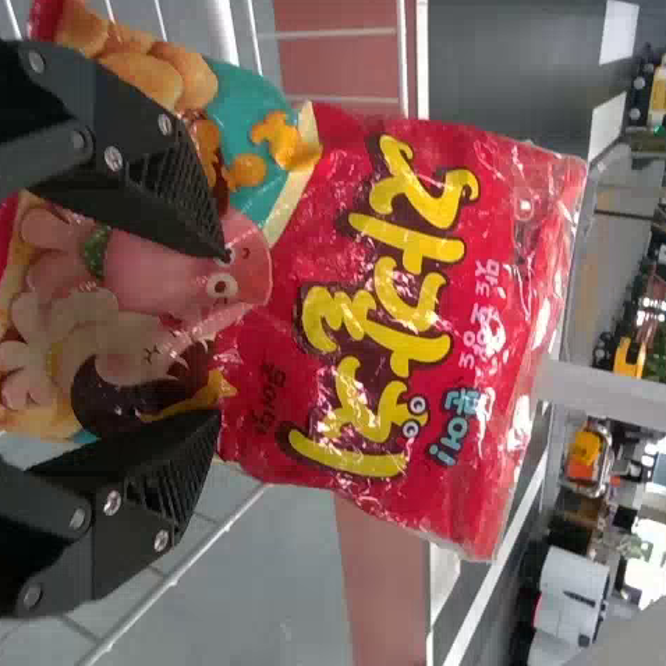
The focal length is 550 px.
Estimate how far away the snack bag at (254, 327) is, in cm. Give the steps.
Real span ≈ 12.4 cm
Endpoints: (222, 456), (312, 104)
Span in pixels = √((312 - 222)² + (456 - 104)²) = 363 px
Distance = focal length · real span / span in pixels = 550 · 12.4 / 363 = 18.8 cm
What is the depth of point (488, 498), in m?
0.202
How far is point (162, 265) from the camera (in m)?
0.168
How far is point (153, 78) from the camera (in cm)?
15.7
